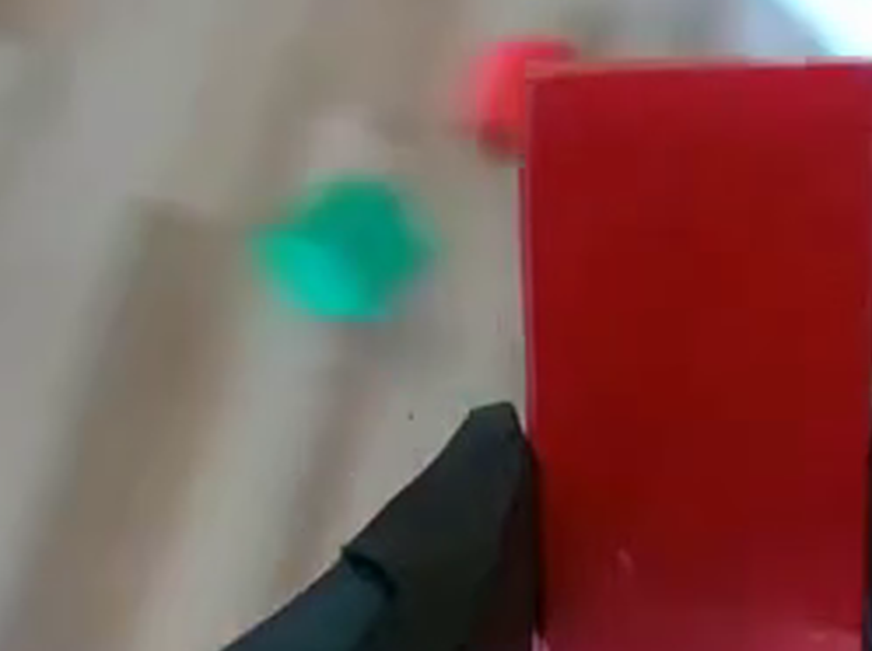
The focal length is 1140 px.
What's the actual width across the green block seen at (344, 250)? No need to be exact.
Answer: 0.05 m.
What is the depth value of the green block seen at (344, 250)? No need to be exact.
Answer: 0.31 m.
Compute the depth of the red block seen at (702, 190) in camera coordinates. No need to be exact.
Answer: 0.09 m.
